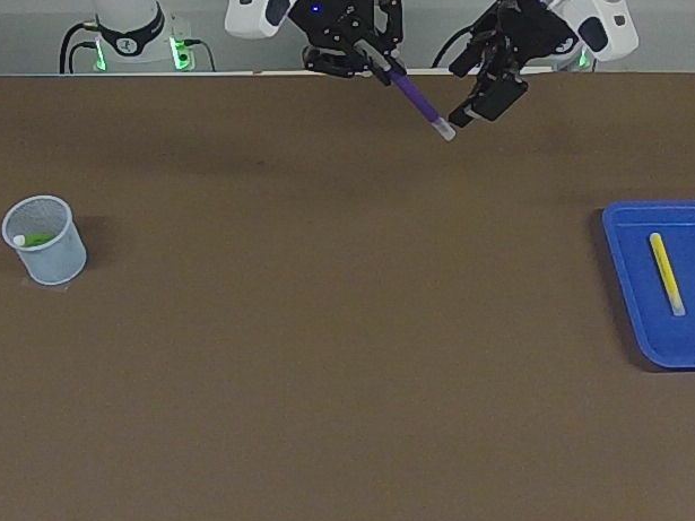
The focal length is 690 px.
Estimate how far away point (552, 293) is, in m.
0.995
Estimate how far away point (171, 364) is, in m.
0.924
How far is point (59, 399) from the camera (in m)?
0.895
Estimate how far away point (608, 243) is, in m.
1.019
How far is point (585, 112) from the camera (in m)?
1.196
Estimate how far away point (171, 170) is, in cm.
111.2
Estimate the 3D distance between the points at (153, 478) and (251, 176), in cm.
46.9
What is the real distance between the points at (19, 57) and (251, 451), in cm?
157.7
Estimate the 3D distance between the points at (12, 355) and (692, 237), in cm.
98.2
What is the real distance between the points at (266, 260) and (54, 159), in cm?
39.9
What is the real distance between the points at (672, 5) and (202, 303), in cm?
163.2
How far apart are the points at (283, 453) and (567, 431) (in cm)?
36.1
